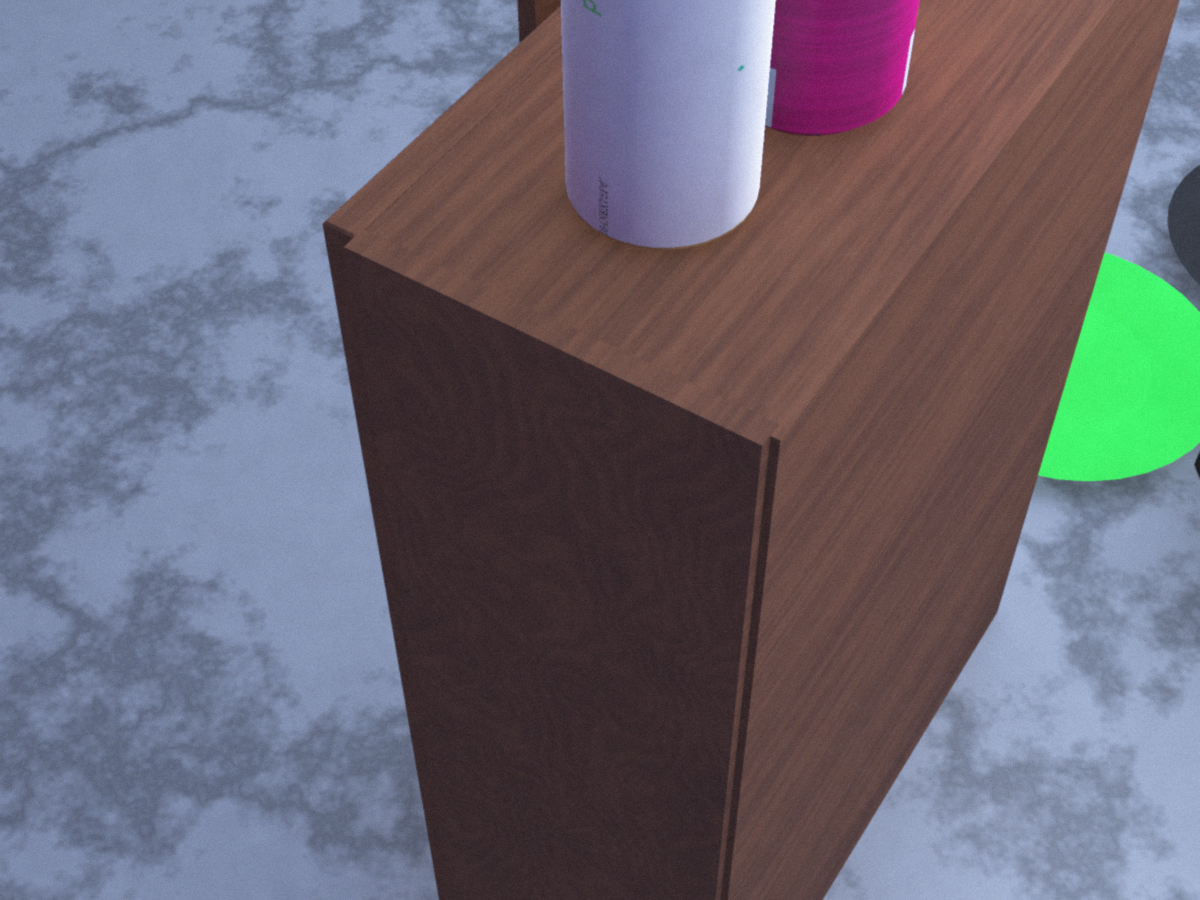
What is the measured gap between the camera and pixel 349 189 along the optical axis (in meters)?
1.425

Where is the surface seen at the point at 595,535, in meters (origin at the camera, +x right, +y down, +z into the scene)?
(-0.002, 0.030, 0.615)

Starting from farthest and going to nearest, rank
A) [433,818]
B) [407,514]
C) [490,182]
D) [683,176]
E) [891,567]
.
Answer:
[433,818] > [891,567] > [407,514] > [490,182] > [683,176]

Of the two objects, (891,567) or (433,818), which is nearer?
(891,567)

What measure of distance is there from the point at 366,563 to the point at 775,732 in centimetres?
53.2

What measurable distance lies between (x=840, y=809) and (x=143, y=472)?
0.571 metres

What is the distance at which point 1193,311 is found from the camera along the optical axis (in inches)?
51.58

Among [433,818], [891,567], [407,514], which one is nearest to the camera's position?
[407,514]

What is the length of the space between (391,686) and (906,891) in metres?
0.346

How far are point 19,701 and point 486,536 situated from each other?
57.4 centimetres

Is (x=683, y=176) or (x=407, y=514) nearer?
(x=683, y=176)

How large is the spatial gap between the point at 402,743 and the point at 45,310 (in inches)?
19.15

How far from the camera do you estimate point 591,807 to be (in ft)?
2.531

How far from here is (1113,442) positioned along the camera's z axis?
48.61 inches

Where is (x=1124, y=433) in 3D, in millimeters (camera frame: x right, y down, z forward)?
(374, -12, 1242)

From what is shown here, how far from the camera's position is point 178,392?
1.283 m

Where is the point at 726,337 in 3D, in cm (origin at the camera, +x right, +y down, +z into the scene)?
(4.0, -3.6, 55.5)

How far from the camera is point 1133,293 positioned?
1.327m

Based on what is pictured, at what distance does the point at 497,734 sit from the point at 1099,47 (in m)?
0.384

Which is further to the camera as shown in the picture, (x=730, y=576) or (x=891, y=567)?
(x=891, y=567)

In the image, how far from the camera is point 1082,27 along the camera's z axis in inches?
25.87

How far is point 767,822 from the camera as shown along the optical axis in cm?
77.1

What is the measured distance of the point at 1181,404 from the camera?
4.118 ft
